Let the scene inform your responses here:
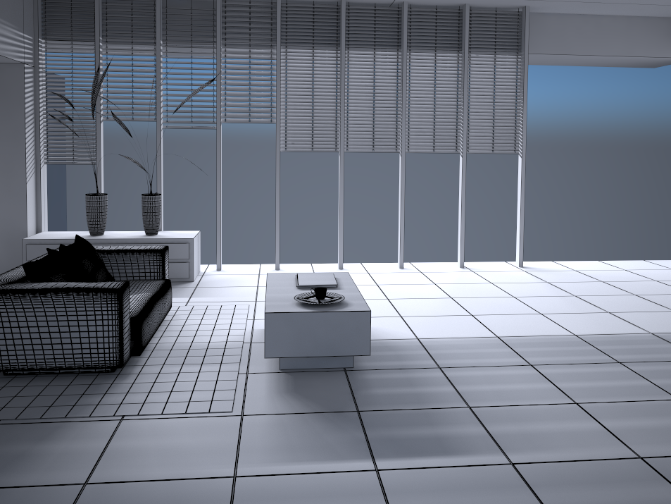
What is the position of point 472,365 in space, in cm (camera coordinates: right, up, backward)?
(88, -72, -408)

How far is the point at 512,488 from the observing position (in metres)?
2.65

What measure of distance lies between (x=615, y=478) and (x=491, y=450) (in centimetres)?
52

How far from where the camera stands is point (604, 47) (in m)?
7.40

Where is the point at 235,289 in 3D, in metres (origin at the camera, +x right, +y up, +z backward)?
(-0.97, -0.36, -6.15)

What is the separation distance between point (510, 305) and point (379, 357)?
6.18 feet

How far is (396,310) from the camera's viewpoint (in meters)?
5.41

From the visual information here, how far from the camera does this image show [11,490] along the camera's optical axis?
2.62 metres

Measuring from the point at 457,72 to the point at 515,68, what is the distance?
708 mm

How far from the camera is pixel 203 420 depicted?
326 centimetres

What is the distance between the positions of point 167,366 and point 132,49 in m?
4.15

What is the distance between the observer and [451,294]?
601cm

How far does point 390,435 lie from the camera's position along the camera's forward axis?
3103 millimetres

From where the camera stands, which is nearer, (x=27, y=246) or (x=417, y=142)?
(x=27, y=246)

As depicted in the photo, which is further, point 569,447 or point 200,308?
point 200,308

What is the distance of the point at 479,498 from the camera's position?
8.47 feet

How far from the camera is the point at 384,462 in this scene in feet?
9.38

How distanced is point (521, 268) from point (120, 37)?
5.25 meters

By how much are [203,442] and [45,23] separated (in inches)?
216

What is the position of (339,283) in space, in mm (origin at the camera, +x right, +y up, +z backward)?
(27, -224, -4640)

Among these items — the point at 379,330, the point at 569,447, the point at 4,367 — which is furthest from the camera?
the point at 379,330

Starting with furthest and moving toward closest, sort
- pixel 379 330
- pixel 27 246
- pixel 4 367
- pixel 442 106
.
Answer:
pixel 442 106 > pixel 27 246 > pixel 379 330 > pixel 4 367

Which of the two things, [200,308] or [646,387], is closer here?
[646,387]
